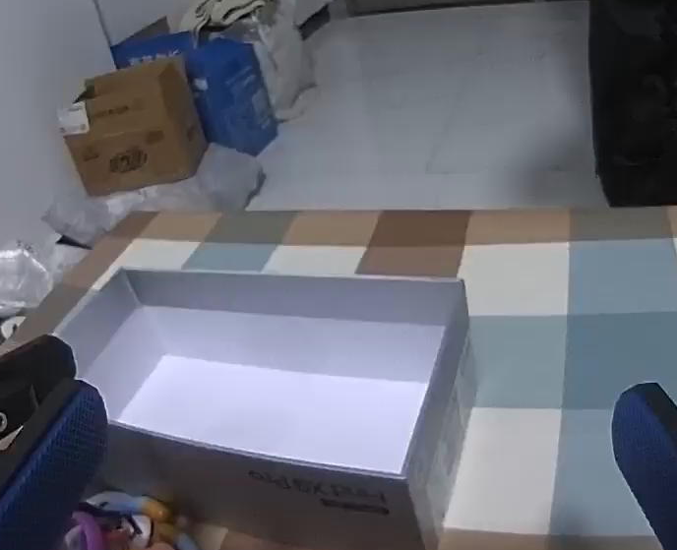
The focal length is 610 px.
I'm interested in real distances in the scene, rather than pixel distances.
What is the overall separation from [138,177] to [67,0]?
47.4 cm

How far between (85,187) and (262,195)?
40.5 cm

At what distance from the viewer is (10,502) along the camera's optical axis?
0.071 meters

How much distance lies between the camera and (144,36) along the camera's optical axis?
143.5 centimetres

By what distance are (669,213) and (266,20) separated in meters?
1.396

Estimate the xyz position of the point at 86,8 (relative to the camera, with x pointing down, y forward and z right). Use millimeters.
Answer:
(-622, 1263, -614)

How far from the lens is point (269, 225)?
17.07 inches

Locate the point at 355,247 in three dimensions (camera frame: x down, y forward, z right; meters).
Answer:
(-0.017, 0.387, 0.011)

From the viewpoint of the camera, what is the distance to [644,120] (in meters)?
0.455

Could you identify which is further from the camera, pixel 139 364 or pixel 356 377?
pixel 139 364

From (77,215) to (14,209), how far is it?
0.463 feet

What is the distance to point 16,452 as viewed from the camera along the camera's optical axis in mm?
81

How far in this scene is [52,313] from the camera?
39.6 centimetres

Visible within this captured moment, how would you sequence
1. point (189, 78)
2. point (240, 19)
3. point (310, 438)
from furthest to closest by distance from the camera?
point (240, 19)
point (189, 78)
point (310, 438)

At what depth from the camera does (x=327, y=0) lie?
2518 millimetres

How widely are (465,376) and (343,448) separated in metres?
0.063

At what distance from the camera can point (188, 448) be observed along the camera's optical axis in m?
0.201

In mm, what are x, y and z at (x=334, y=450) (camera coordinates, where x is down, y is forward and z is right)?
(77, 261, -2)

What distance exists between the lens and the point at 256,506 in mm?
212

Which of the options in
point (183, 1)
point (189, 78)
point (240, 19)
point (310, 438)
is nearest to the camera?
point (310, 438)

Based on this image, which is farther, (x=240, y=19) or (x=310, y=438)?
(x=240, y=19)

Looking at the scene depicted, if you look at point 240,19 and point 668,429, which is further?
point 240,19

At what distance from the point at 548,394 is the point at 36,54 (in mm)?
1282
